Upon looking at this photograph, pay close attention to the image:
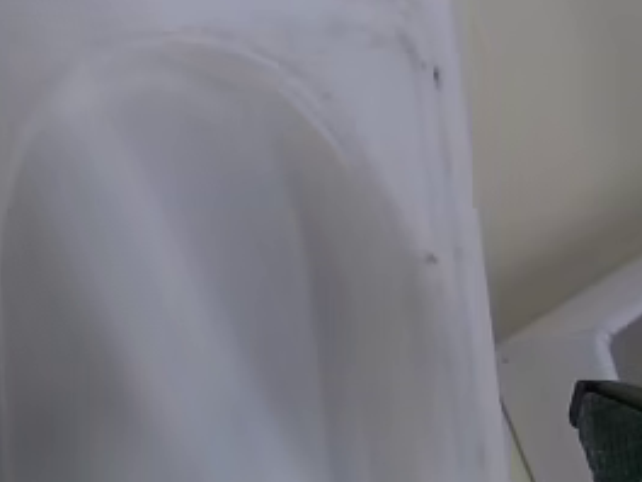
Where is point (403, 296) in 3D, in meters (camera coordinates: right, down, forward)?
(0.011, 0.008, 0.139)

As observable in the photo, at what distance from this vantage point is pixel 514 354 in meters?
0.15

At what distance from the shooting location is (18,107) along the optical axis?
10.5cm

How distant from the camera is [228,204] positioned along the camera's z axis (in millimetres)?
125

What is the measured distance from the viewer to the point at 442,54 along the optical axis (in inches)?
6.23

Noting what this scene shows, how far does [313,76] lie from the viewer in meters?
0.14

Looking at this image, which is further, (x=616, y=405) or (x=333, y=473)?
(x=333, y=473)

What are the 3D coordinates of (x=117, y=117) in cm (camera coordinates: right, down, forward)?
(-2.5, -1.5, 11.5)

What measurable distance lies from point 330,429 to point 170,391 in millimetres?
27

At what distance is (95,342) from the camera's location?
4.18 inches

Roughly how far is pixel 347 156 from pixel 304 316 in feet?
0.08

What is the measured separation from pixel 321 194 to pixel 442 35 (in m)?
0.04

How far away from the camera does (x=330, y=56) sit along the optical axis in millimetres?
139

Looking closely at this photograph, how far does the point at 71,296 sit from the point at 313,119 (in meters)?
0.05

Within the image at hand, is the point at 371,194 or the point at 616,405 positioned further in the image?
the point at 371,194

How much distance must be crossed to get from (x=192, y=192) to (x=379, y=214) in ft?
0.10

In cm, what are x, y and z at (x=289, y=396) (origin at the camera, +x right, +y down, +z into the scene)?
(-0.4, 2.0, 12.6)

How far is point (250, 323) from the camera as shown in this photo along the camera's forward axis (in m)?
0.12

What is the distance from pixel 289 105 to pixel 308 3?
16 millimetres

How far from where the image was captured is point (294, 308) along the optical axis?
12.9 centimetres
